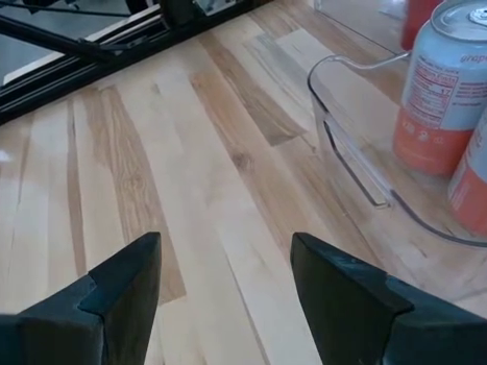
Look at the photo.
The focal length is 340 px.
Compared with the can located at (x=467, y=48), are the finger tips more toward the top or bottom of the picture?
The finger tips are closer to the bottom edge than the can located at (x=467, y=48).
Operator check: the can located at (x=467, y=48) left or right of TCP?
Pretty sure it's right.
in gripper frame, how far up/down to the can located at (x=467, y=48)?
The gripper should go 6.5 centimeters up.
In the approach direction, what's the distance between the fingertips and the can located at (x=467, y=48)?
Estimated 11.9 centimeters.
